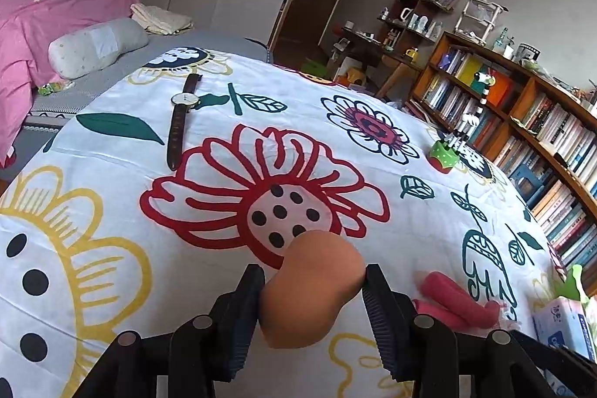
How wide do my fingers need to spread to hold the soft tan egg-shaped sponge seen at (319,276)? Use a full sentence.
Side to side, the width of the soft tan egg-shaped sponge seen at (319,276) is about 3.0 centimeters.
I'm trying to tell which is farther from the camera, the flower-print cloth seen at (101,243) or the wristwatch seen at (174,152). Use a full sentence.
Of the flower-print cloth seen at (101,243) and the wristwatch seen at (174,152), the one with the larger depth is the wristwatch.
